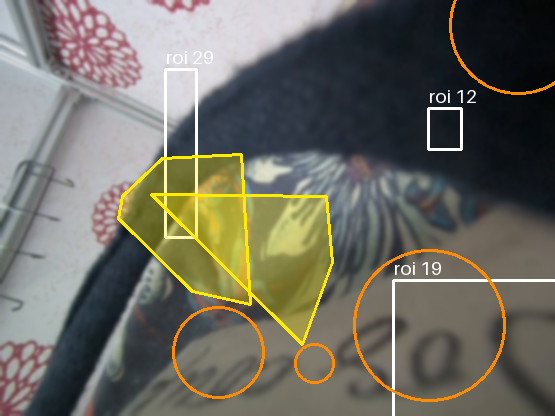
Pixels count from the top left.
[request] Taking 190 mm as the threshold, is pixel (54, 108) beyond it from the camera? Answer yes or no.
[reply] Yes.
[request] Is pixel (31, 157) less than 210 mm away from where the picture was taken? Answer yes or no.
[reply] No.
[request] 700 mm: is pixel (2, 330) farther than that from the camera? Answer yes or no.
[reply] No.
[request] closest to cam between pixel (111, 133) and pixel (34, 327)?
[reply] Comparing pixel (111, 133) with pixel (34, 327), the nearer to the camera is pixel (34, 327).
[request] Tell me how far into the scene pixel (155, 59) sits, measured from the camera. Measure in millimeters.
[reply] Pixel (155, 59) has a depth from the camera of 438 mm.
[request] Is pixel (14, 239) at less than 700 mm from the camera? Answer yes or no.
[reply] Yes.
